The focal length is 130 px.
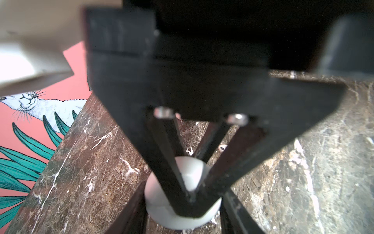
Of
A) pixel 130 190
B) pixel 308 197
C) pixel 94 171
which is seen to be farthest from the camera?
pixel 94 171

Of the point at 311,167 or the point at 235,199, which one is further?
the point at 311,167

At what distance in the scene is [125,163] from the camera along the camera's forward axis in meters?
0.304

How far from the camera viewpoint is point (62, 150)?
42.4 cm

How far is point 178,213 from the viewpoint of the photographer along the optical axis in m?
0.071

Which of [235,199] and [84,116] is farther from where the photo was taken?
[84,116]

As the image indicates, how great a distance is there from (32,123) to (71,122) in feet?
0.322

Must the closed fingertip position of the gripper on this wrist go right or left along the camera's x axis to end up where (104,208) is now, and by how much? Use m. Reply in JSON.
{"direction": "left", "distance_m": 0.166}

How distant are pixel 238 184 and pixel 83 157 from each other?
404mm

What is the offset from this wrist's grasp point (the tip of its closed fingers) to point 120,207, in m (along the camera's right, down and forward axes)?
(-0.125, 0.128, 0.171)

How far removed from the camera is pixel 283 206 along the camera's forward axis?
0.173 m

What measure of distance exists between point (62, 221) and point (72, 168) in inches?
4.50

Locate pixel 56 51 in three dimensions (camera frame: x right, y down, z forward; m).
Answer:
(-0.063, -0.028, 0.065)

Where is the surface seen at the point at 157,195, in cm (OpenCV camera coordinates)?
(-1.5, 4.4, 7.5)

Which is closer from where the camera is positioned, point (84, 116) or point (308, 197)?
point (308, 197)

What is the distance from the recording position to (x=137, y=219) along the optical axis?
0.074 meters

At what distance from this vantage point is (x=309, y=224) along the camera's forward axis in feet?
0.518

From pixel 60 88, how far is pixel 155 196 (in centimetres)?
57.2

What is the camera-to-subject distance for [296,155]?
188 mm

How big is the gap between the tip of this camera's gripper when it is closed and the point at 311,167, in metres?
0.194

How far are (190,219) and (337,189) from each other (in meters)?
0.205

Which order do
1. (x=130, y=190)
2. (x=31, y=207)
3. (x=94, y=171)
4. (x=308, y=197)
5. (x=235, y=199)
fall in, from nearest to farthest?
(x=235, y=199)
(x=308, y=197)
(x=130, y=190)
(x=94, y=171)
(x=31, y=207)

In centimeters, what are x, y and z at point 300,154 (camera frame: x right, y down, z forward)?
(16.7, 5.6, 18.6)

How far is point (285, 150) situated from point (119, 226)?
22.6 centimetres

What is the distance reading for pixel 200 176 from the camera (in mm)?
75

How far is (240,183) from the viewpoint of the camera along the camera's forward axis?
0.201 m

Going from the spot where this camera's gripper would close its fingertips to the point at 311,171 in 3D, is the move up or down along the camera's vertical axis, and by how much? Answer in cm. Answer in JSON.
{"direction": "down", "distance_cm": 2.2}
